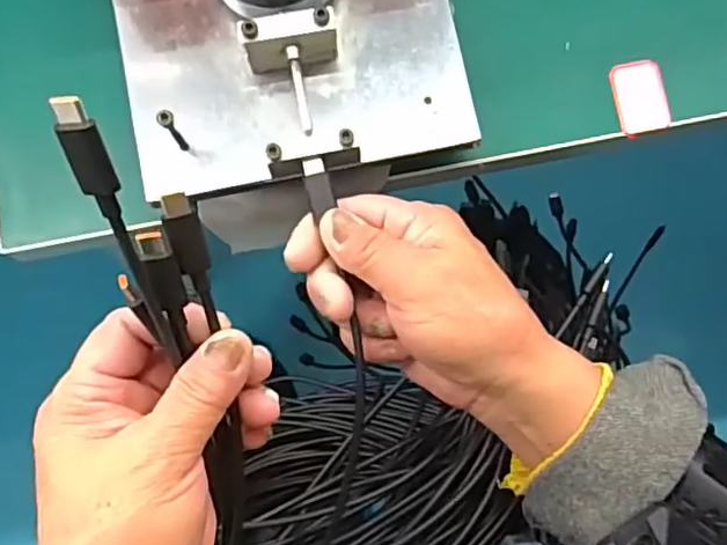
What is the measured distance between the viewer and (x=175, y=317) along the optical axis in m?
0.236

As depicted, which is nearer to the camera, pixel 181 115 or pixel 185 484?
pixel 185 484

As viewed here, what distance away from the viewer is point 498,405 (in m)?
0.284

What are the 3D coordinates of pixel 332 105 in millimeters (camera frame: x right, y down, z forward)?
(-13, -72, 316)

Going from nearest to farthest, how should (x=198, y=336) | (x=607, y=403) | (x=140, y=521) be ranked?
(x=140, y=521), (x=198, y=336), (x=607, y=403)

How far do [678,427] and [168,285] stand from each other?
0.199 meters

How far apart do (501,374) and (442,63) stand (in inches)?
5.65

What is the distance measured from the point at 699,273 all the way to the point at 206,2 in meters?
1.051

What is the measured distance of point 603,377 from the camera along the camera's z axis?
28.0cm

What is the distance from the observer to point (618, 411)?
0.266 meters

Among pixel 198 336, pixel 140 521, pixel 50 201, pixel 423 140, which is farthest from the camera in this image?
pixel 50 201

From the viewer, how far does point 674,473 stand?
10.33 inches

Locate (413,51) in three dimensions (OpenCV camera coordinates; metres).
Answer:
(0.024, -0.098, 0.323)

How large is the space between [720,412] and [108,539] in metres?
1.248

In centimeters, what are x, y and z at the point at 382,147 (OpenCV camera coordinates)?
(0.9, -5.4, 31.3)

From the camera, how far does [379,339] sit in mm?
295

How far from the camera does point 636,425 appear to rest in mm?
264

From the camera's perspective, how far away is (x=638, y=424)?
26.4cm

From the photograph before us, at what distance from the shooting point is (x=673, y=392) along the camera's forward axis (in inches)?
10.83

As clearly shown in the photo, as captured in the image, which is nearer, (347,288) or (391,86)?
(347,288)

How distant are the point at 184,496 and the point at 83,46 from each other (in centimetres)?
26.2

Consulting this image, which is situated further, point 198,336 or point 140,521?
point 198,336

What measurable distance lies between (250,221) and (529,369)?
15.3 cm
